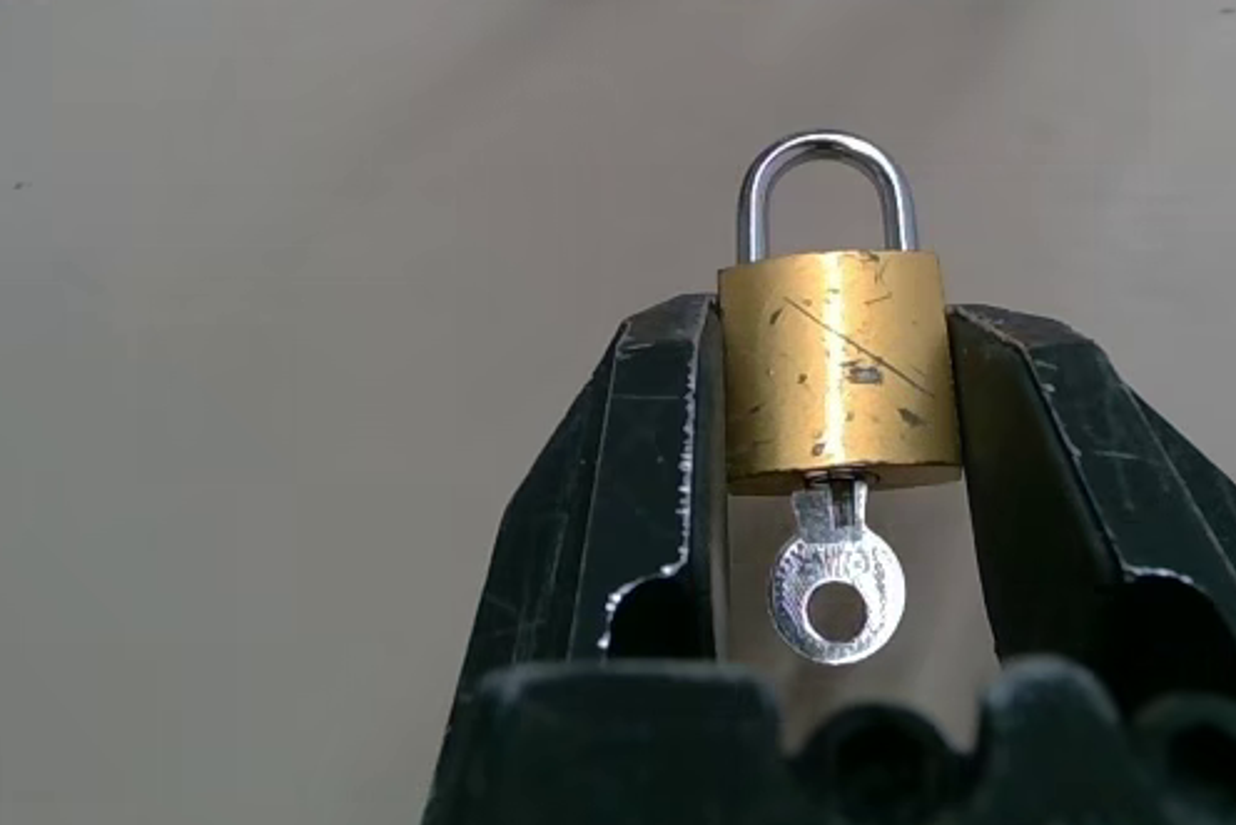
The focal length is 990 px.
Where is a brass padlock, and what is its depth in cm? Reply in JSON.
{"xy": [838, 357], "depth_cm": 9.4}
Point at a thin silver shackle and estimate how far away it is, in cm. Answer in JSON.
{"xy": [816, 145], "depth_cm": 12.1}
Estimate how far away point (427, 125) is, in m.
0.170
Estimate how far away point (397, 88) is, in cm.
17.5
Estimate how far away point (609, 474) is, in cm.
6.7
